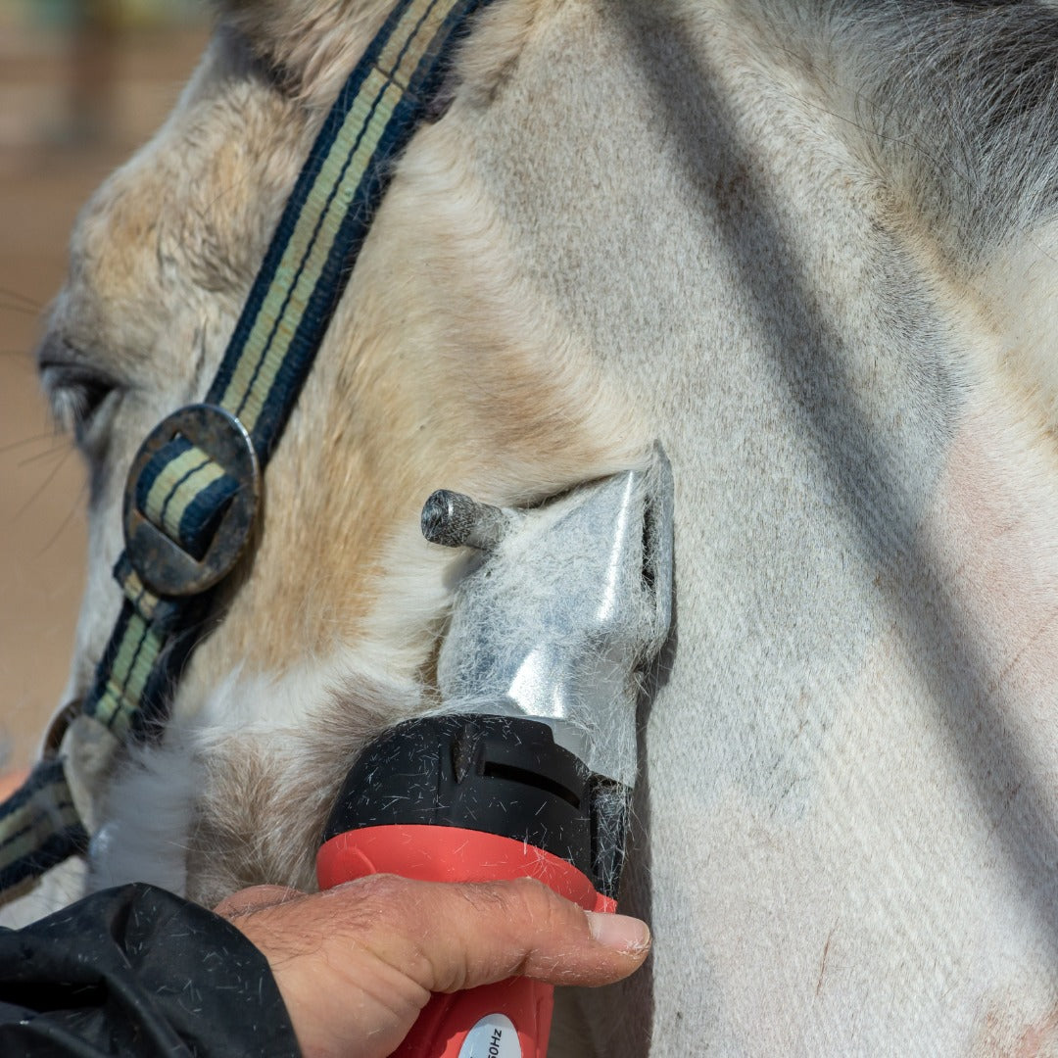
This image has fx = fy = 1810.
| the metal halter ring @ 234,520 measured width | 3.7 cm. |
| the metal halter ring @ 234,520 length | 5.4 cm. |
